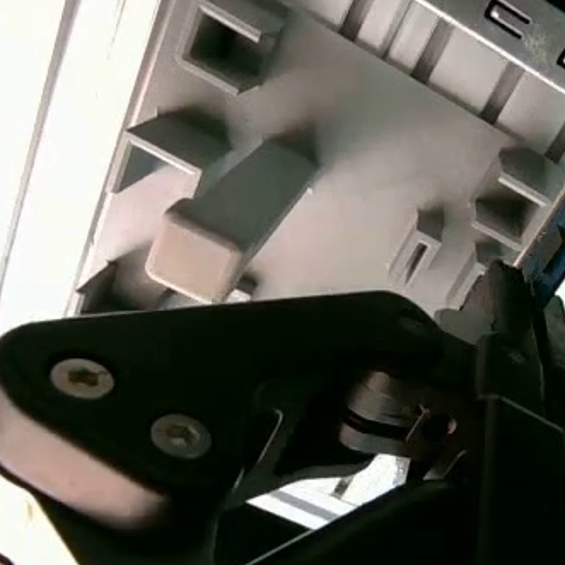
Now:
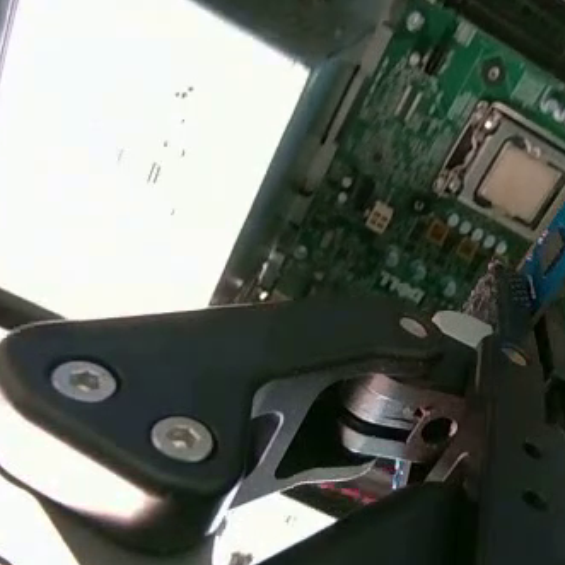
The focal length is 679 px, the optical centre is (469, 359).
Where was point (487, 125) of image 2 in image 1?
out of view
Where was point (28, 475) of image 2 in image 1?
on the gripper
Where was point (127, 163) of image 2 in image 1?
out of view
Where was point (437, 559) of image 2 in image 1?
on the gripper
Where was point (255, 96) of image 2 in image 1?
out of view
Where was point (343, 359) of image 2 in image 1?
on the gripper
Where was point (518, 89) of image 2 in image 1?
out of view
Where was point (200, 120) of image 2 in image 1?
out of view
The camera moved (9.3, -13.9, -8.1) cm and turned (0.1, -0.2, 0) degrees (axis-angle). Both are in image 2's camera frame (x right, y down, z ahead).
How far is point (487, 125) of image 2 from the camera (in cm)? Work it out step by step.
In image 1: out of view, so can't triangulate
Estimated depth ≈ 33.2 cm
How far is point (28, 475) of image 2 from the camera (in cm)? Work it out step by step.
In image 1: it moves with the camera, so can't triangulate
Estimated depth ≈ 7.2 cm
